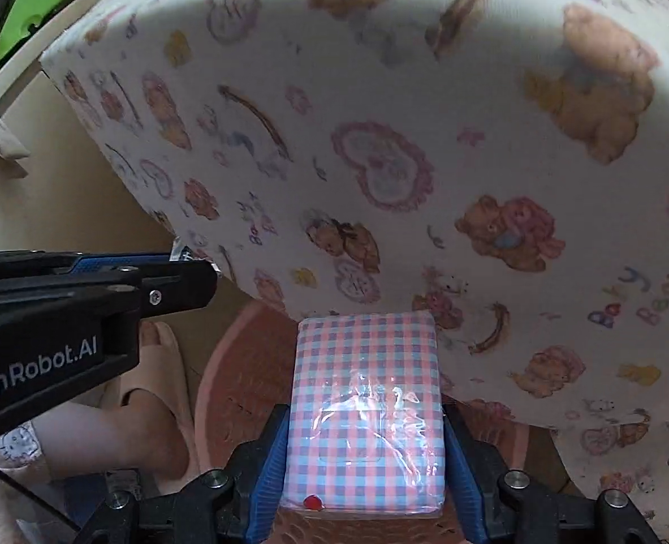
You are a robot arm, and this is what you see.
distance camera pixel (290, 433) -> 99 mm
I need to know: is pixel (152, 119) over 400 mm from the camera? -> no
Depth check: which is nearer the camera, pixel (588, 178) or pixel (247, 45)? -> pixel (588, 178)
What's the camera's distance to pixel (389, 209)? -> 116 mm
